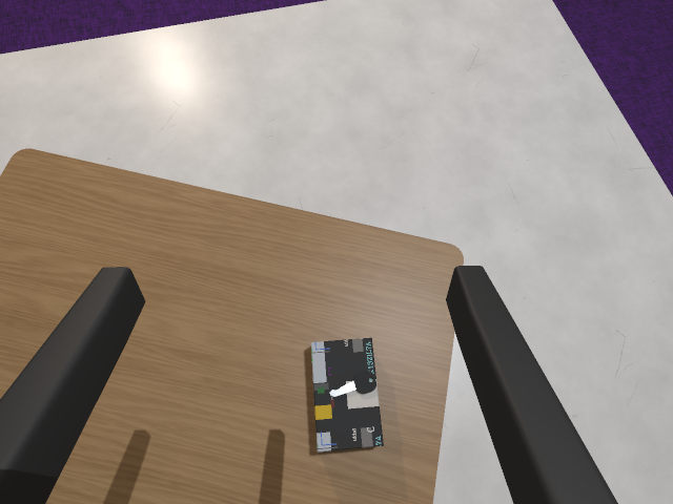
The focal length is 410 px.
How far do you reckon the box at (351,407) is from the key at (358,384)? I get 0.8 in.
What depth does the camera see the spot at pixel (261,197) at? Somewhere near 17.3 in.
Need the closer of the spot at pixel (516,319) and the key at (358,384) to the camera. The key at (358,384), by the look of it.
